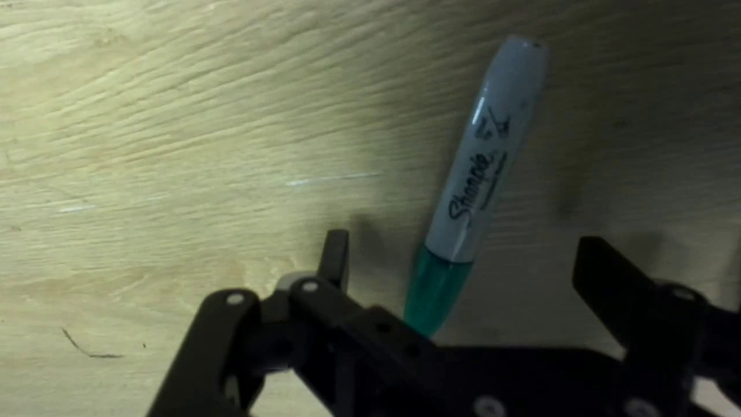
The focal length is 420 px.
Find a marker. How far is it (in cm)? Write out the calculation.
Position in the image: (502, 112)
Edges: (449, 176), (499, 195)
Size in pixels = √((499 − 449)² + (195 − 176)²) = 53 px
True size ≈ 2.0 cm
Depth = focal length × true size ÷ size in pixels = 420 × 2.0 ÷ 53 = 15.8 cm
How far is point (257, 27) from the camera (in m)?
0.152
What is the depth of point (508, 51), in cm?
14.1
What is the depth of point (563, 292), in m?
0.195
